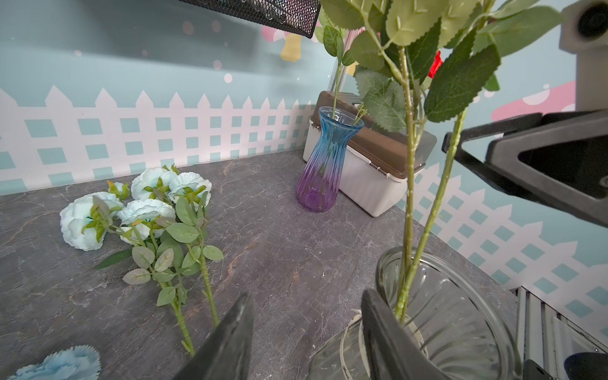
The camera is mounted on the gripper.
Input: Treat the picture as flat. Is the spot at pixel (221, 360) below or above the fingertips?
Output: The spot at pixel (221, 360) appears below the fingertips in the picture.
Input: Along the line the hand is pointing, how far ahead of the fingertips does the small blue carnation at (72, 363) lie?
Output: I'd say 49 millimeters.
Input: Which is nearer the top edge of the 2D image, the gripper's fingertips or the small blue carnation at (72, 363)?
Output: The gripper's fingertips are nearer the top of the 2D image than the small blue carnation at (72, 363).
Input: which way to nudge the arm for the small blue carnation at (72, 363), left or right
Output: My answer: left.
